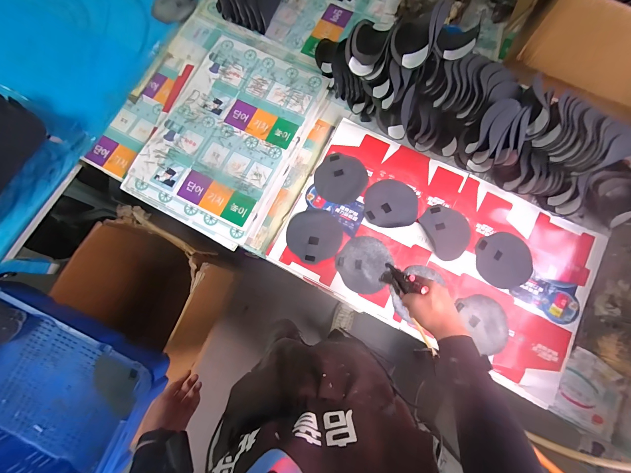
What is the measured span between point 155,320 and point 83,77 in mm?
945

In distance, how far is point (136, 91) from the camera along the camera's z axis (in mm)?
896

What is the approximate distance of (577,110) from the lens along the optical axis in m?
0.619

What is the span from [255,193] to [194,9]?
0.736m

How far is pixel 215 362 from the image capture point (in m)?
1.470

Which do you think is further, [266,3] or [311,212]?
[266,3]

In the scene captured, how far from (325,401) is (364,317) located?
1.088 metres

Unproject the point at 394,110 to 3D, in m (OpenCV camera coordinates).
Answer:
(0.213, -0.339, 0.731)

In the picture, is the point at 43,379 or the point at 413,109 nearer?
the point at 413,109

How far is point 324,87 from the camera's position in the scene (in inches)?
33.59

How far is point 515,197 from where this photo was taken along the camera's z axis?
76.0 centimetres

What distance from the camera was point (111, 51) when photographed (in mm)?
944

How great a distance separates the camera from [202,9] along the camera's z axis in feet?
3.114

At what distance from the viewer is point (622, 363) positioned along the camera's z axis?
0.614 meters

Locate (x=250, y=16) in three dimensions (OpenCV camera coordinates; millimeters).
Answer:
(-206, -703, 870)

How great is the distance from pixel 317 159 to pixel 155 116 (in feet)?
1.776

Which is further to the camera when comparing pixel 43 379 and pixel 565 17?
pixel 43 379

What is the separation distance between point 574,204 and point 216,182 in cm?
96.2

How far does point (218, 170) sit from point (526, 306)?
3.048 ft

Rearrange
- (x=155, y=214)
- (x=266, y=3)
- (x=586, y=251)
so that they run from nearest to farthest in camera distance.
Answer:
(x=586, y=251) → (x=266, y=3) → (x=155, y=214)

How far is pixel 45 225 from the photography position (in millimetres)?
1338

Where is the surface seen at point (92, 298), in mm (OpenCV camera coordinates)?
(-810, 227, 990)

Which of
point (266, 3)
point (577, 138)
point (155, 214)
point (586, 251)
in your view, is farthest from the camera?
point (155, 214)
